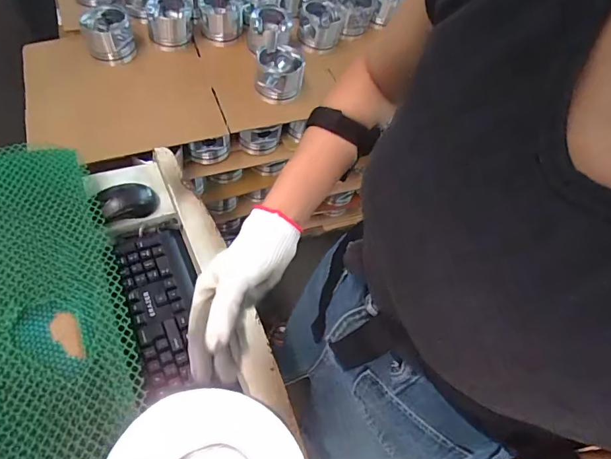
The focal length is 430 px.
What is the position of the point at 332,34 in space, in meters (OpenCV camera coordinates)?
(0.072, -0.525, 1.134)

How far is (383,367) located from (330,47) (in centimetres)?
96.1

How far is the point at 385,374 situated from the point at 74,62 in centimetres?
97.5

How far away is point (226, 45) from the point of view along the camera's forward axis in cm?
110.6

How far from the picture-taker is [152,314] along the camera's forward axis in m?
0.64

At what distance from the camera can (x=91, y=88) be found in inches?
41.50

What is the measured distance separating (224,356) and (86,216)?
35.9 centimetres

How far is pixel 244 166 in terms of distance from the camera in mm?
1063

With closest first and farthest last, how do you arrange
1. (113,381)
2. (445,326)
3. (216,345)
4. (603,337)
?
(603,337)
(445,326)
(216,345)
(113,381)

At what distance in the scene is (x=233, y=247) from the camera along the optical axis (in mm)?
416

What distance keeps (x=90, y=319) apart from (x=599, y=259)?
1.773 feet

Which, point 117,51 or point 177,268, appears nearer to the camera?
point 177,268

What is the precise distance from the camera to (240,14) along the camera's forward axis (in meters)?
1.10

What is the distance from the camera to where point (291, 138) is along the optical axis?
1087 mm

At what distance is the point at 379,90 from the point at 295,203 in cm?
14.7

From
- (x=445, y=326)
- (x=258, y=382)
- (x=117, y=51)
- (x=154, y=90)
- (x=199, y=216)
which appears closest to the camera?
(x=445, y=326)

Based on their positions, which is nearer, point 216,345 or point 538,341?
point 538,341

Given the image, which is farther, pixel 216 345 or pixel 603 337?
pixel 216 345

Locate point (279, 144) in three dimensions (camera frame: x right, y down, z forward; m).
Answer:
(-0.068, -0.216, 1.087)

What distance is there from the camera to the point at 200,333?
1.309 ft

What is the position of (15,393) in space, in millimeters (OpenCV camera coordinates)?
(-326, 183, 484)

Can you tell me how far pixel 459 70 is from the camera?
238mm

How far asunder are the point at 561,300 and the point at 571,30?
0.12 meters
